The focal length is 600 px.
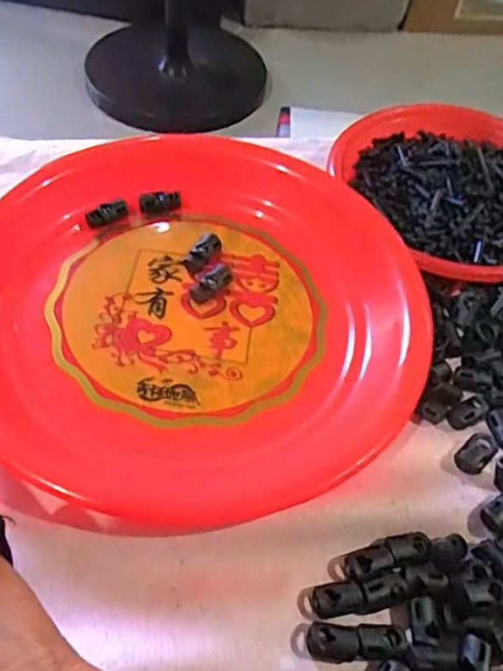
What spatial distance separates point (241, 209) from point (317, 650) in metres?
0.27

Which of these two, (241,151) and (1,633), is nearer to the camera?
(1,633)

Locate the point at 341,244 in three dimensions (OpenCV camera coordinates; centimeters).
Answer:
(5.4, -5.5, 38.1)

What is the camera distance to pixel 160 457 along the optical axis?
0.29 metres

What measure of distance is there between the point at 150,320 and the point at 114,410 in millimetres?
61

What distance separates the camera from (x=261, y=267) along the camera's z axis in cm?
37.5

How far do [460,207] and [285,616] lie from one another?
0.27m

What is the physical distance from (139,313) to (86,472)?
3.99 inches

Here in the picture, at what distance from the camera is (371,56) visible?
1.56 metres

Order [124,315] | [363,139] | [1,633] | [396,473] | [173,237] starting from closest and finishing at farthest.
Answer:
[1,633], [396,473], [124,315], [173,237], [363,139]

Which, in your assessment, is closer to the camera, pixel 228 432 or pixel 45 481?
pixel 45 481

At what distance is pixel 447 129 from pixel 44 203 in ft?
0.97

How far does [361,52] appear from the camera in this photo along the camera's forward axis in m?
1.56

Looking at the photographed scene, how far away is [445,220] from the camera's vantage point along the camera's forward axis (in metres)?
0.39

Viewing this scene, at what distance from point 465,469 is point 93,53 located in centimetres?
141.4

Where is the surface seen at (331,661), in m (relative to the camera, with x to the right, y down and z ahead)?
(0.033, 0.138, 0.247)

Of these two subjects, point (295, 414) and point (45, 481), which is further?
point (295, 414)

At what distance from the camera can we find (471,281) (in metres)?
0.37

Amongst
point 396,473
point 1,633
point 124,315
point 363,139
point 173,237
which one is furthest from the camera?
point 363,139

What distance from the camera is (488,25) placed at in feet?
5.11

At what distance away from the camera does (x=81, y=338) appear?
0.32 metres

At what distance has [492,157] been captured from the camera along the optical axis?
0.41 meters

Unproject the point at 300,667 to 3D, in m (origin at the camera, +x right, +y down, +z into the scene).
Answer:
(0.020, 0.139, 0.243)
